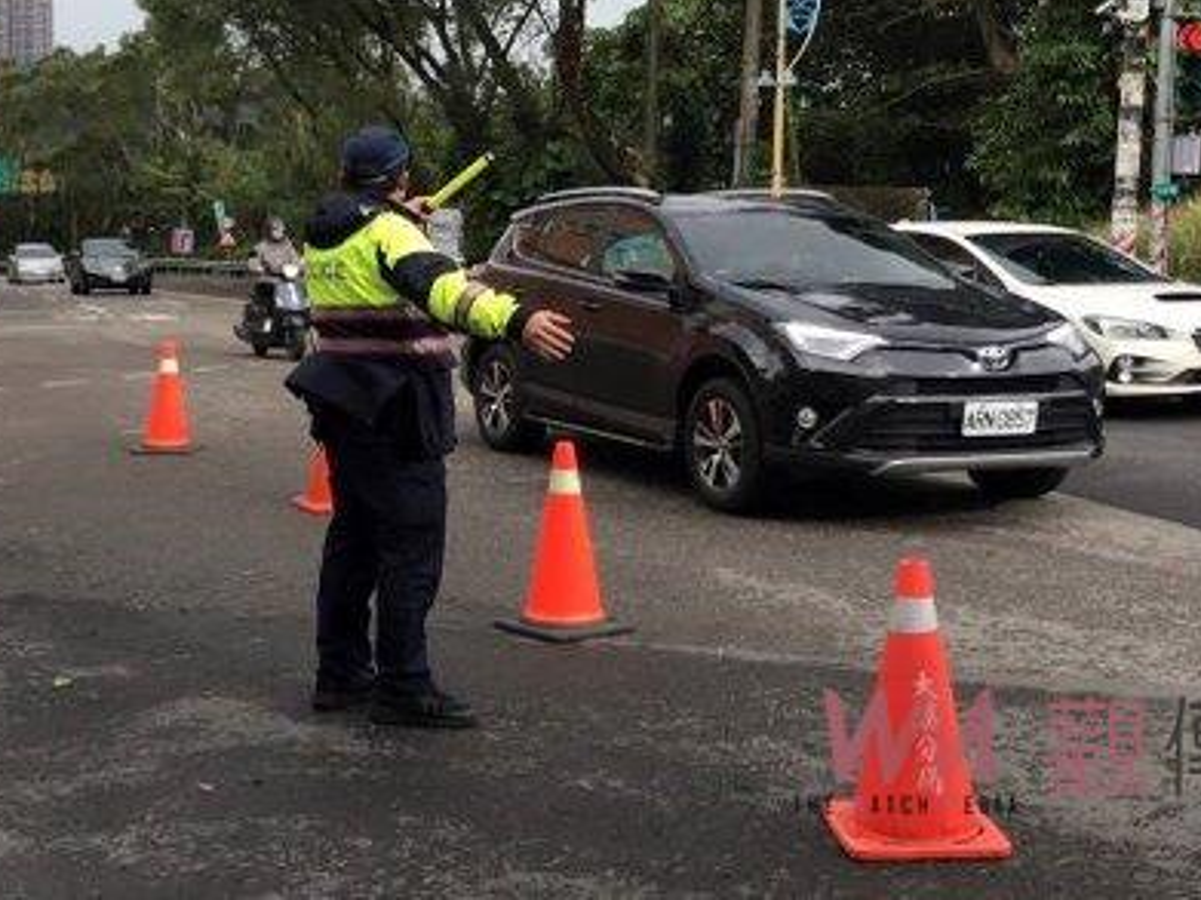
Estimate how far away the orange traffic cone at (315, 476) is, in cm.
946.5
